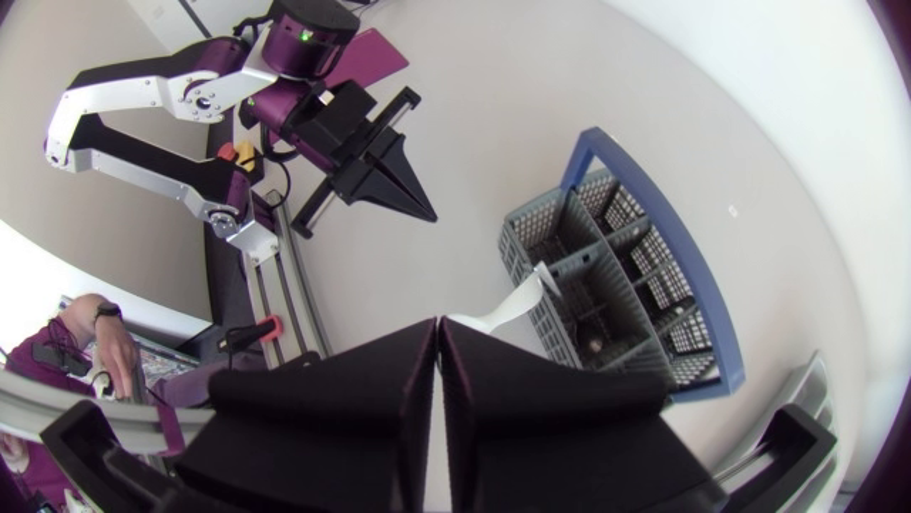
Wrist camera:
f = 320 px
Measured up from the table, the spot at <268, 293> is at 4.0cm.
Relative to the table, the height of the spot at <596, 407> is 33.8cm.
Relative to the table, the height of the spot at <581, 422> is 33.6cm.
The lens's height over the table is 38.4cm.
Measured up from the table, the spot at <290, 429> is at 34.4cm.
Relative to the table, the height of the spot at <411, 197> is 15.4cm.
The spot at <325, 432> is 34.3cm above the table.
